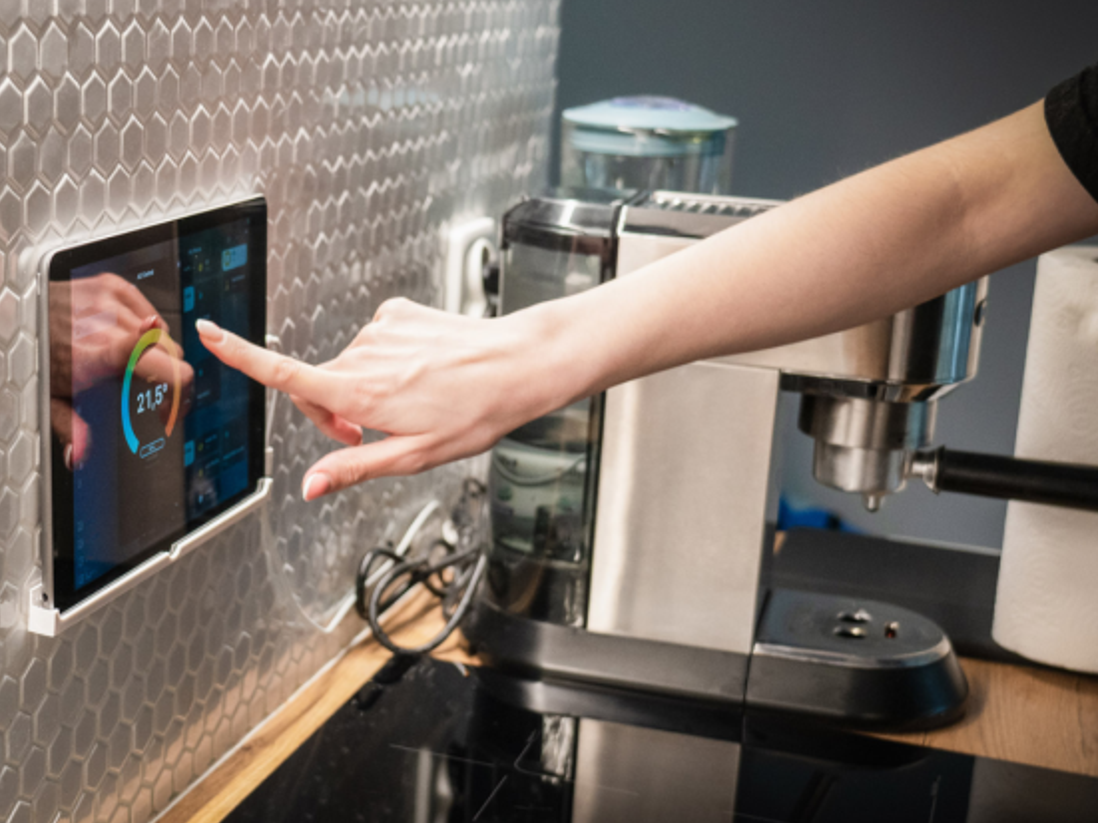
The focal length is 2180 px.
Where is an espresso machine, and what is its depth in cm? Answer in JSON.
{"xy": [704, 493], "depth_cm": 124.0}
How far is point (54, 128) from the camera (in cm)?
96.0
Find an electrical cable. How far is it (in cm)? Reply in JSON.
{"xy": [425, 570], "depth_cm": 135.7}
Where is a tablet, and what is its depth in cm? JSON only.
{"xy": [146, 399], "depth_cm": 102.9}
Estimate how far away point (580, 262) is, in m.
1.229
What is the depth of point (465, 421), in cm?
93.7
